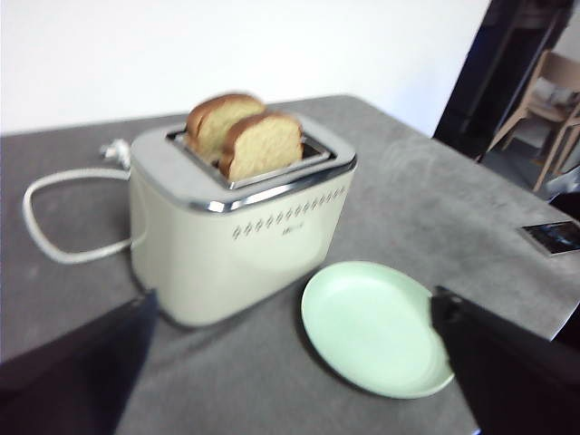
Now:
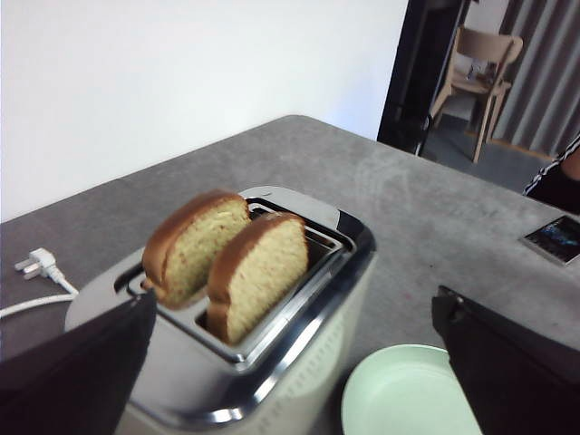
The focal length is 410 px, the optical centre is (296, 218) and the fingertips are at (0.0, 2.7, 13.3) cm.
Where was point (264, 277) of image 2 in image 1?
[262, 153]
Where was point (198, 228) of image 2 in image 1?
[226, 110]
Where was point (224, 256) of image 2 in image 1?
[237, 125]
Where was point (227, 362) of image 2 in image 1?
[223, 185]
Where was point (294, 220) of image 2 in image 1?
[293, 121]
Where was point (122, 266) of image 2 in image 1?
[173, 127]
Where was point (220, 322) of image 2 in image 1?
[226, 167]
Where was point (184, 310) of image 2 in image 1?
[206, 157]
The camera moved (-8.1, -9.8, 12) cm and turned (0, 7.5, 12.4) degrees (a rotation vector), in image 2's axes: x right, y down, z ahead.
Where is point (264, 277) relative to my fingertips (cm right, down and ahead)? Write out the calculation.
Same point in image 1: (262, 153)
Lens distortion: small
Corrected for the turn = (262, 153) rotated by (0, -7.5, -12.4) degrees = (194, 166)
Parallax in y = 166 - 277 = -111 px
Pixels from centre = 166 - 218 = -52 px
Depth = (focal length · move down - pixels from centre · move ahead) / parallax = (410 · (-9.8) - (-52) · 12) / (-111) = (-4018 - (-624)) / (-111) = -3394 / (-111) = 30.6 cm
Right of the camera = (x - centre x) · depth / focal length = (264 - 296) · 30.6 / 410 = -2.4 cm
Down from the camera = (y - centre y) · depth / focal length = (277 - 218) · 30.6 / 410 = 4.4 cm
Offset = (right, down, depth) - fingertips = (-2.4, 4.4, 30.6) - (0.0, 2.7, 13.3) = (-2.4, 1.7, 17.3) cm
Would closing now pinch that exact spot? no
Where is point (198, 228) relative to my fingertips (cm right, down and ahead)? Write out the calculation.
Same point in image 1: (226, 110)
Lens distortion: small
Corrected for the turn = (226, 110) rotated by (0, -7.5, -12.4) degrees = (147, 130)
Parallax in y = 130 - 228 = -98 px
Pixels from centre = 130 - 218 = -88 px
Depth = (focal length · move down - pixels from centre · move ahead) / parallax = (410 · (-9.8) - (-88) · 12) / (-98) = (-4018 - (-1056)) / (-98) = -2962 / (-98) = 30.2 cm
Right of the camera = (x - centre x) · depth / focal length = (198 - 296) · 30.2 / 410 = -7.2 cm
Down from the camera = (y - centre y) · depth / focal length = (228 - 218) · 30.2 / 410 = 0.7 cm
Offset = (right, down, depth) - fingertips = (-7.2, 0.7, 30.2) - (0.0, 2.7, 13.3) = (-7.2, -2.0, 16.9) cm
Would closing now pinch that exact spot? no
